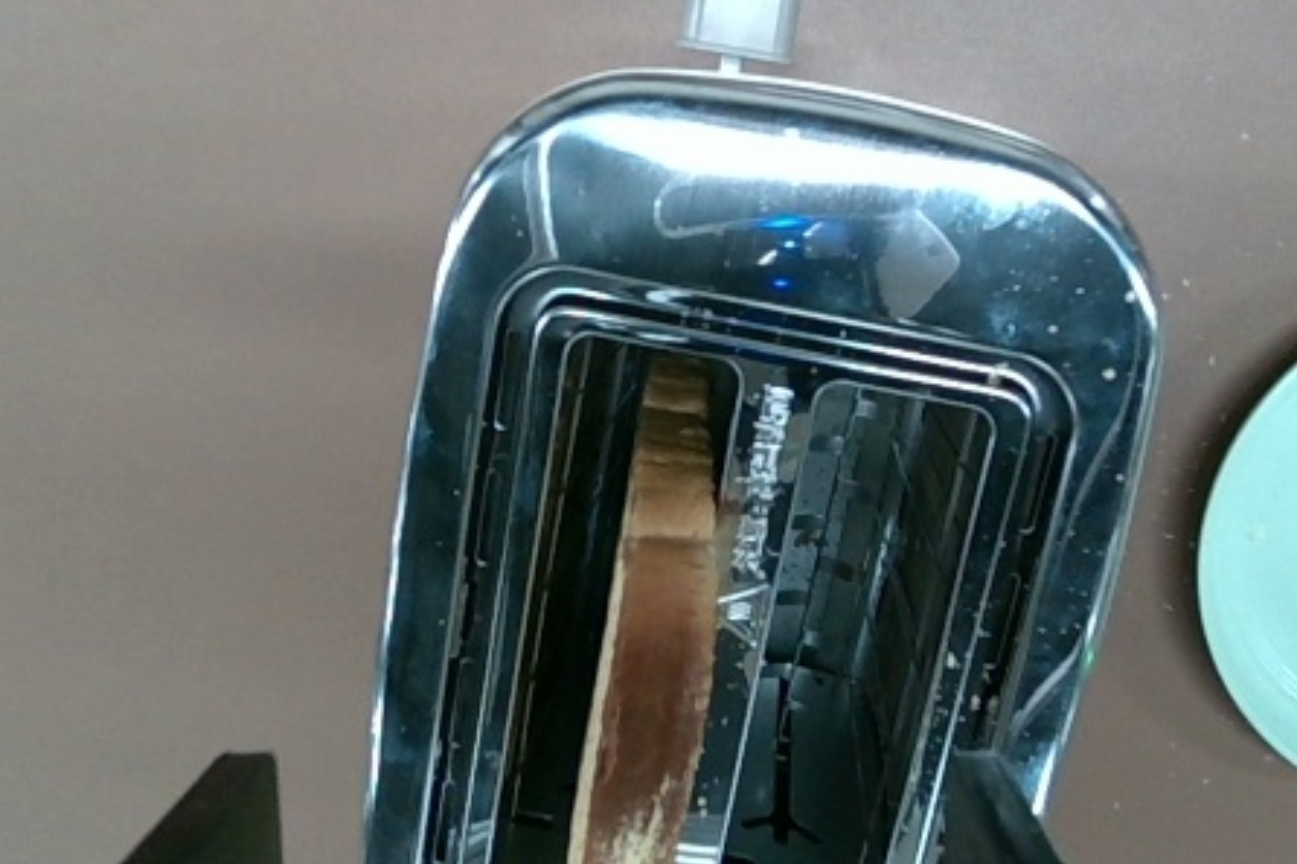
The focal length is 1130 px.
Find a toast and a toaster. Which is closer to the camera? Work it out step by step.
Toast: pixel (647, 688), depth ≈ 19.8 cm
Toaster: pixel (751, 568), depth ≈ 23.5 cm
Compare the depths: 19.8 < 23.5
Answer: toast
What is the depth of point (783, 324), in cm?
22.4
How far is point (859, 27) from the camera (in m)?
0.389
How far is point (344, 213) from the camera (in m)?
0.417
